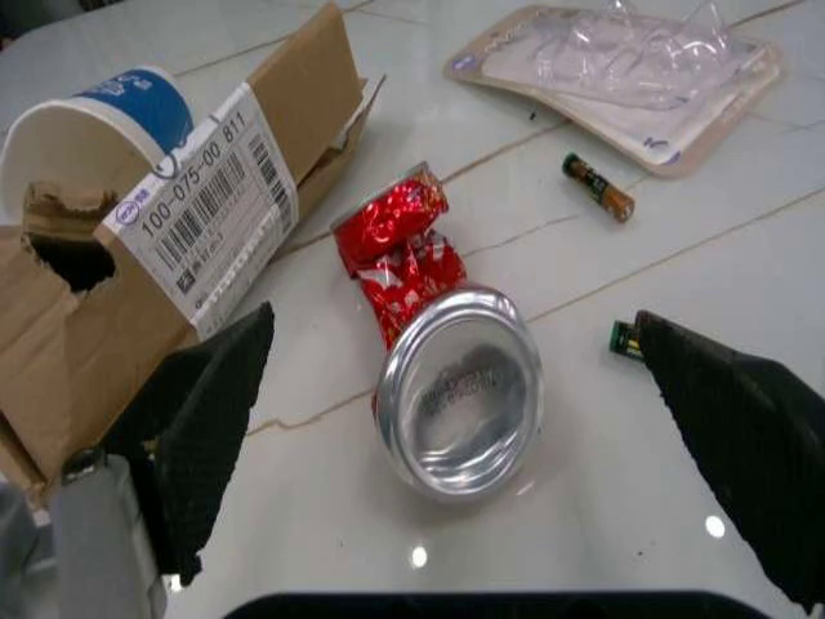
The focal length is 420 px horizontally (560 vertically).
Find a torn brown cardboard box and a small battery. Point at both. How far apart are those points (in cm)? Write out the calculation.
Torn brown cardboard box: pixel (169, 245), depth ≈ 17.3 cm
Small battery: pixel (596, 187), depth ≈ 20.8 cm
Gap across the image ≈ 19.6 cm
Depth gap = 20.8 - 17.3 = 3.5 cm
Straight-line distance = sqrt(gap across the image^2 + depth gap^2) = sqrt(19.6^2 + 3.5^2) = 19.9 cm
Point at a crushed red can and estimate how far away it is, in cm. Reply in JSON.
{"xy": [438, 342], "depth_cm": 13.1}
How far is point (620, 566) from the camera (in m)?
0.128
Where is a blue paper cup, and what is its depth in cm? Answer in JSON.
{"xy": [110, 121], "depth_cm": 22.1}
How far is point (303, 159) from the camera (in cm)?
22.2
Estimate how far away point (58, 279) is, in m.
0.156
